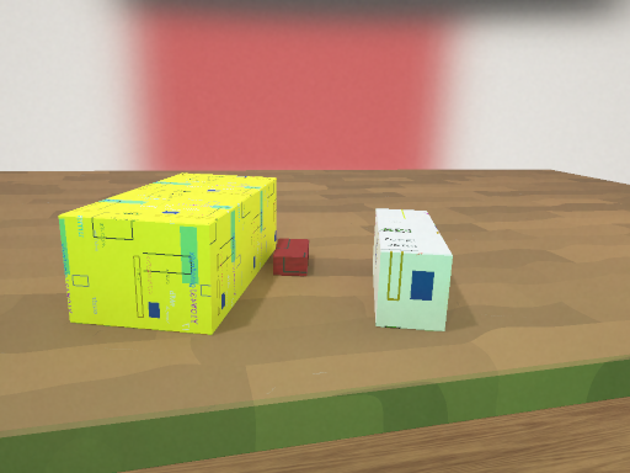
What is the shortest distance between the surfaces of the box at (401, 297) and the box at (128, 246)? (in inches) 3.8
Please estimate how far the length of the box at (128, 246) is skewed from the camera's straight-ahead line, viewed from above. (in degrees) 7
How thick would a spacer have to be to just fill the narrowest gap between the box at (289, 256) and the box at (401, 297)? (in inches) 2.2
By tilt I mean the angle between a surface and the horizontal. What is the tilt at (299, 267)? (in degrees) 90
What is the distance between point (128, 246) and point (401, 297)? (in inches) 6.8
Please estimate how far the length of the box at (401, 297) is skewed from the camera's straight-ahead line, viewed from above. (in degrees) 5
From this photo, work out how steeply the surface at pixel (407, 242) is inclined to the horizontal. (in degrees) 0
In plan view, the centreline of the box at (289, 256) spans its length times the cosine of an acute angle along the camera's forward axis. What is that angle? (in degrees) 0
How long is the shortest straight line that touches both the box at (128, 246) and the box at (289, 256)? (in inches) 0.3
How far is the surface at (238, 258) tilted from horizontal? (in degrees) 90
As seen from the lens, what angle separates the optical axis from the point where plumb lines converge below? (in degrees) 75
